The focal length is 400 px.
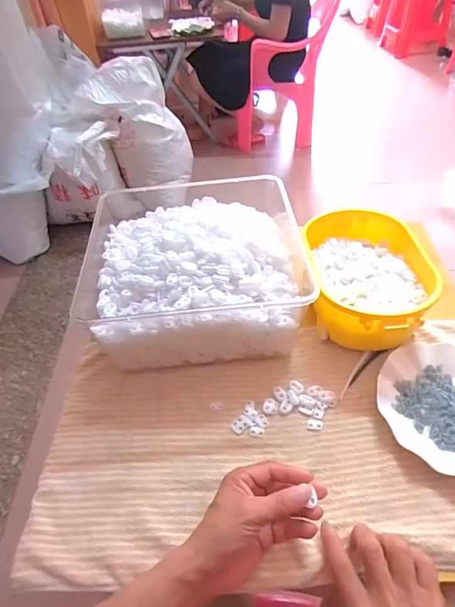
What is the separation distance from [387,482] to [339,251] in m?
0.344

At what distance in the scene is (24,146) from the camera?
145.1 cm

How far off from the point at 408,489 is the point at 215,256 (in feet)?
1.188

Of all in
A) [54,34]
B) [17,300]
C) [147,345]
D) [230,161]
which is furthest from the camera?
[230,161]

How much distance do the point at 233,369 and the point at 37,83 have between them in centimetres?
142.2

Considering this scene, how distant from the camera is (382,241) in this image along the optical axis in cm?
66.3

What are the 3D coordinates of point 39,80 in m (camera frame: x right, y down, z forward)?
(-0.687, -0.816, 1.469)

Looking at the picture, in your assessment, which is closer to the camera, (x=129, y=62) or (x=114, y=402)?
(x=114, y=402)

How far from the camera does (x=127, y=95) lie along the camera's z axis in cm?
157.2

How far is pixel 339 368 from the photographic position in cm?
57.2

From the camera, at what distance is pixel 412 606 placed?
1.157ft

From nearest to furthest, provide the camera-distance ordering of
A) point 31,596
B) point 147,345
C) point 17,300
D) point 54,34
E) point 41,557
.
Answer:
point 41,557
point 147,345
point 31,596
point 17,300
point 54,34

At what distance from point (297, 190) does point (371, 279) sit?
5.258 feet

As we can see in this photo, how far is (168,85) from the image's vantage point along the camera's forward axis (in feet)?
6.616

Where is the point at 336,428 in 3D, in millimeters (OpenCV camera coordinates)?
(138, 159, 511)

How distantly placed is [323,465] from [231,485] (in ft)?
0.450

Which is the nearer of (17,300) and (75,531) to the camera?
(75,531)

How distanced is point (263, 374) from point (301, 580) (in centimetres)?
24.5

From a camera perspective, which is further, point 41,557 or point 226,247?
point 226,247

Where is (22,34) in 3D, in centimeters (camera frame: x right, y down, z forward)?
(-67.3, -88.1, 132.0)

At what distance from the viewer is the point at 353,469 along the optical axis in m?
0.471

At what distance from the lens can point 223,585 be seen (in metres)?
0.364

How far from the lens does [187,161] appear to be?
177.5cm
